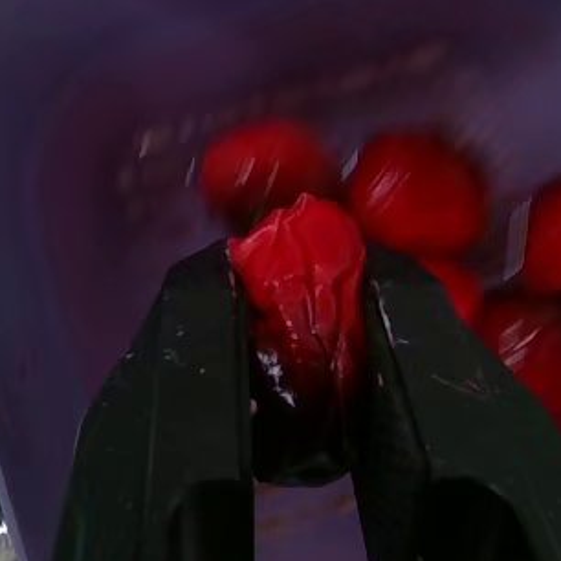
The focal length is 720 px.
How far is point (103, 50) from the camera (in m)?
0.134
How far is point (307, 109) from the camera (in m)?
0.168
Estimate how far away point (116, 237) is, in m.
0.160
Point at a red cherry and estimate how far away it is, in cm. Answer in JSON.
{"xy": [417, 197], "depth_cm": 14.2}
